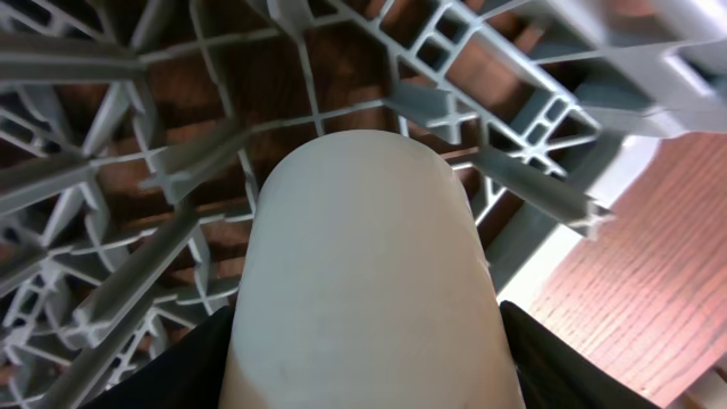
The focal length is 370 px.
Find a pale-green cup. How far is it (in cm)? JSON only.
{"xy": [364, 261], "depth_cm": 7.3}
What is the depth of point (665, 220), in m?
0.22
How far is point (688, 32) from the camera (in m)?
0.09
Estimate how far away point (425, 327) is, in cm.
6.7
